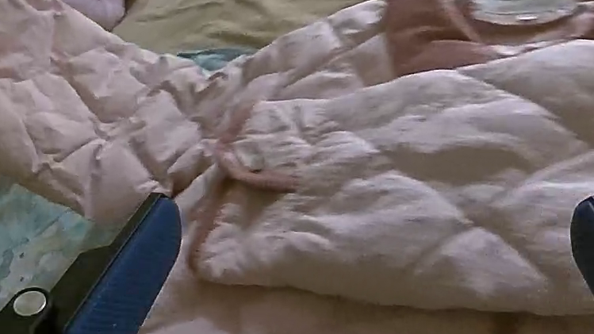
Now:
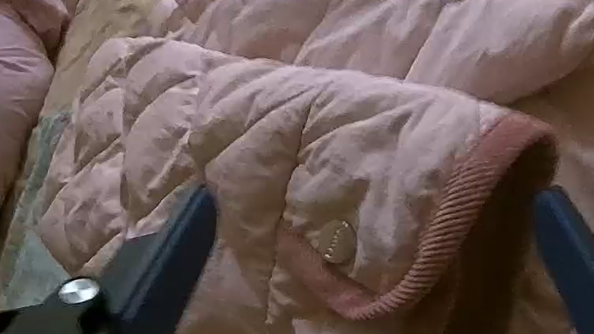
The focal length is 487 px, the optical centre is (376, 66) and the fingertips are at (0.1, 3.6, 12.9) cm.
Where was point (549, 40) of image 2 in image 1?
out of view
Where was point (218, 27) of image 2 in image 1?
[421, 107]
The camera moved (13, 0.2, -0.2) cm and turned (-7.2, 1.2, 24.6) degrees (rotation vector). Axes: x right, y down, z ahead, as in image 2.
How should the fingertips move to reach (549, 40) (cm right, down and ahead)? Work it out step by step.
Match in image 1: out of view, so can't triangulate
Estimated depth ~ 17.0 cm
Right of the camera ~ 6.3 cm
Down from the camera ~ -1.0 cm
From the fingertips = (right, down, depth) - fingertips = (6.3, -1.0, 17.0) - (0.1, 3.6, 12.9) = (6.2, -4.6, 4.1) cm
Between the fingers? no
